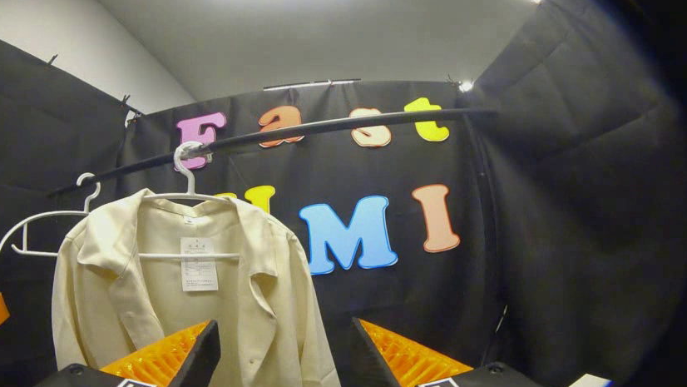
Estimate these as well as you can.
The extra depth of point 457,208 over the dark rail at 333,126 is 0.624m.
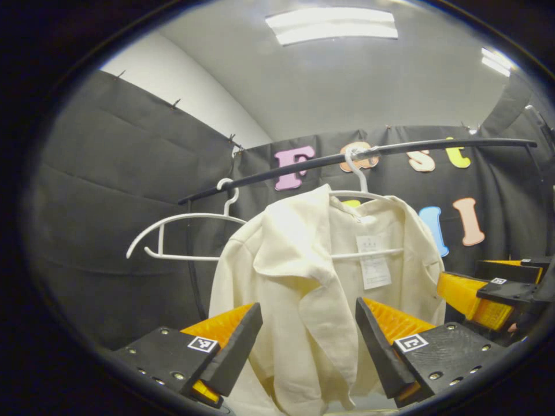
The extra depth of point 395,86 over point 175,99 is 0.286m.
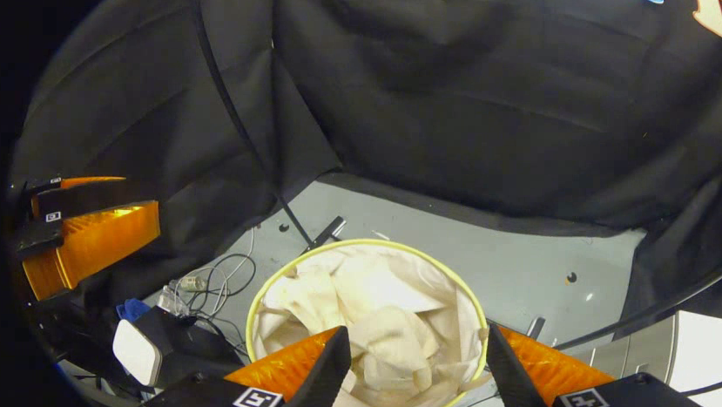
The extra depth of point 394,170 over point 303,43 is 0.270m.
